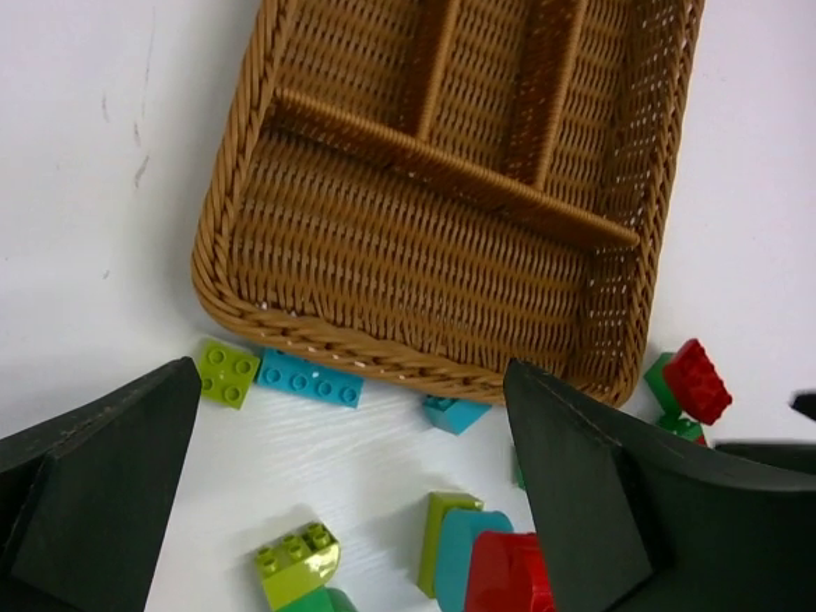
- Which way must the red lego located at column 696, row 386 move to reach the light blue brick located at column 463, row 526, left or right?
- Left.
- Ignoring left and right, is the light blue brick located at column 463, row 526 up or down from the red lego located at column 696, row 386 in the picture?
- Down.
- If the gripper were moved 0.22 m forward, would its fingertips stop short of the red lego located at column 696, row 386? Return a boolean.
- False
